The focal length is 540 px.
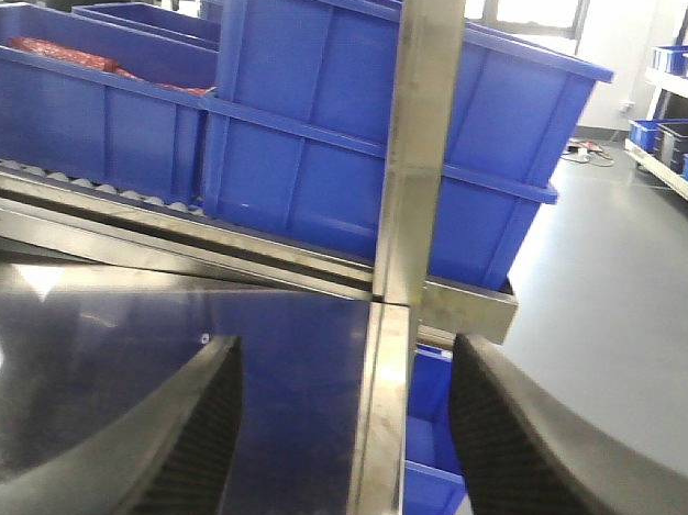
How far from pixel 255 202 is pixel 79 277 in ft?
0.79

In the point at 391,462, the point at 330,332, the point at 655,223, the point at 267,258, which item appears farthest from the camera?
the point at 655,223

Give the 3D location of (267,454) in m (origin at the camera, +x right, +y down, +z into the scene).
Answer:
(-0.063, 0.162, 0.456)

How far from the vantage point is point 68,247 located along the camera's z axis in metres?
0.71

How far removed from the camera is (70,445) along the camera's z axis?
44.2 cm

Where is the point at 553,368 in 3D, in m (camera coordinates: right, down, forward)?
(0.743, 0.394, 1.952)

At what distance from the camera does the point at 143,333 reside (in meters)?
0.58

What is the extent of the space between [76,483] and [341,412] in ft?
1.50

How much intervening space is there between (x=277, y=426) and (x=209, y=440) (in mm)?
408

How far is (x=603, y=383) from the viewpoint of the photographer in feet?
6.22

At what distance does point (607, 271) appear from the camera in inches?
105.90

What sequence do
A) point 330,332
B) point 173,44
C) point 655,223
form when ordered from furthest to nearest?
1. point 655,223
2. point 173,44
3. point 330,332

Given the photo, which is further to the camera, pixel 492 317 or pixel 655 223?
pixel 655 223

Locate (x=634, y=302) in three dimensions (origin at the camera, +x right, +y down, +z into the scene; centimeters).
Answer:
(128.7, 19.9, 242.9)

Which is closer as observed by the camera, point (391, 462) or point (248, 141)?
point (391, 462)

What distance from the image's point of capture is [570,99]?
64.1 centimetres

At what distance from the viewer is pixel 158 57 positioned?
1028 mm

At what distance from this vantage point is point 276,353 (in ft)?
1.90

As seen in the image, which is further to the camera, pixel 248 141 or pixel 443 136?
pixel 248 141

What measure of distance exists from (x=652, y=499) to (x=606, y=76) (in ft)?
2.10

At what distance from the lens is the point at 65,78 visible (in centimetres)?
73.9

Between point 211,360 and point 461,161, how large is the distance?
633mm

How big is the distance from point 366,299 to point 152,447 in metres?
0.63
